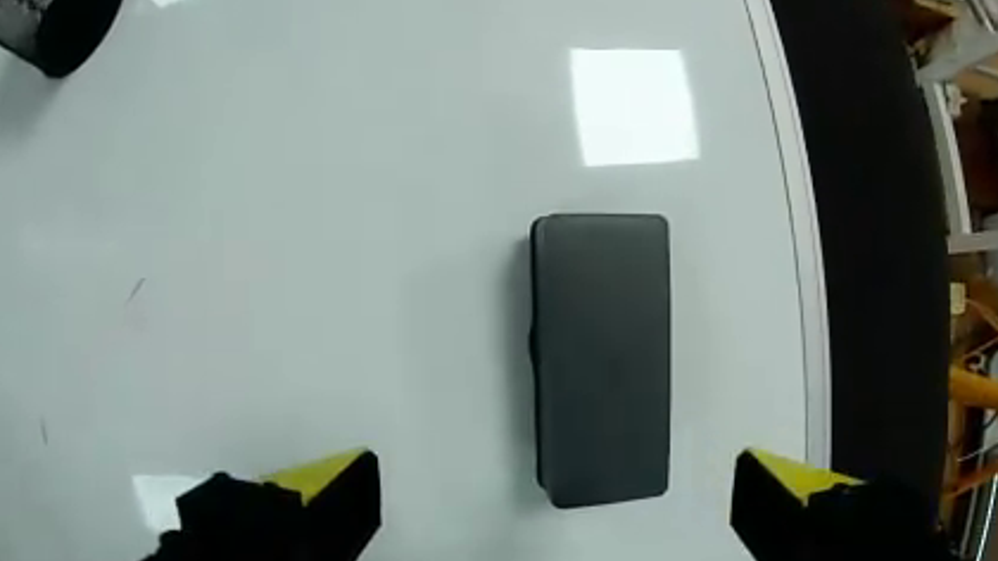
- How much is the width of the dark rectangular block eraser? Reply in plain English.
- In reality, the dark rectangular block eraser is 0.050 meters wide.
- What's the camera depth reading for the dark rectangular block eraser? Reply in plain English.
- From the viewpoint of this photo, the dark rectangular block eraser is 0.177 meters away.
